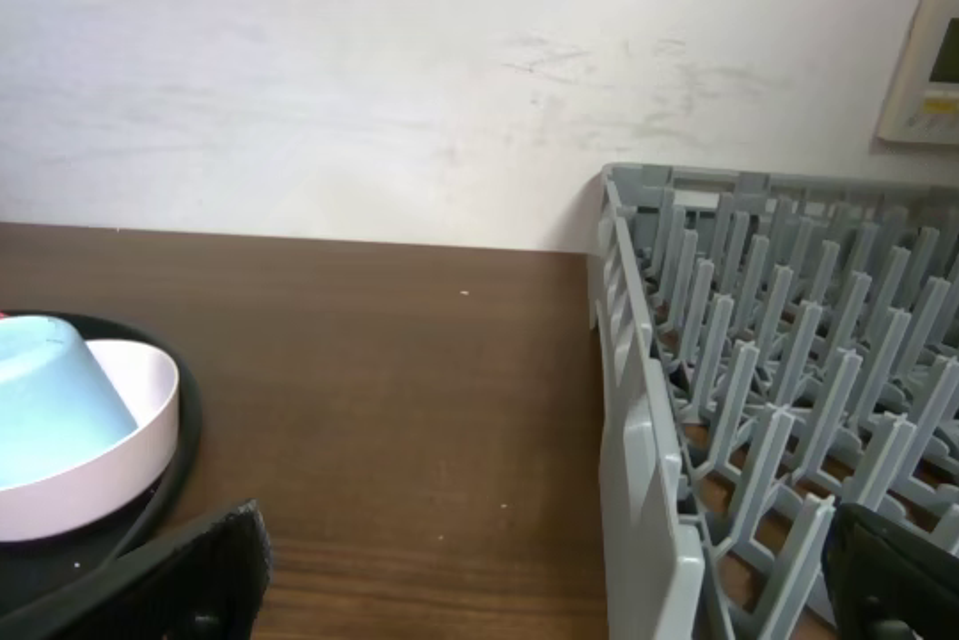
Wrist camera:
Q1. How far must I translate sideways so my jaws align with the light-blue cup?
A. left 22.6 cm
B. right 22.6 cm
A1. A

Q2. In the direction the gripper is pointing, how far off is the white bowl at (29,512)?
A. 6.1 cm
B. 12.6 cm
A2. B

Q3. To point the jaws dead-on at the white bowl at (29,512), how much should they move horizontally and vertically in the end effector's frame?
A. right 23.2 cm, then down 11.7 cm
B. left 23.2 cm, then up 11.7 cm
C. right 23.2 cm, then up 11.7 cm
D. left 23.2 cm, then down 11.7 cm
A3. D

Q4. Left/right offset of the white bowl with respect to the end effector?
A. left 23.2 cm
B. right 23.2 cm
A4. A

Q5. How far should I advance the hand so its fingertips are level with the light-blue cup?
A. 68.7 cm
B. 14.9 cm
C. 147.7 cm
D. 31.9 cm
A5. B

